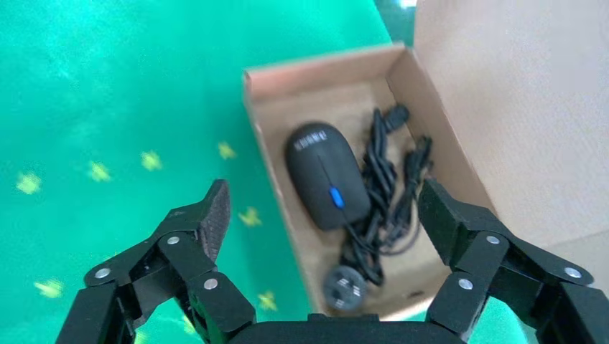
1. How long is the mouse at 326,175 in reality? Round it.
about 11 centimetres
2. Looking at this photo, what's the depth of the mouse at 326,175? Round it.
about 30 centimetres
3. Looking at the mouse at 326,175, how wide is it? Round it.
about 7 centimetres
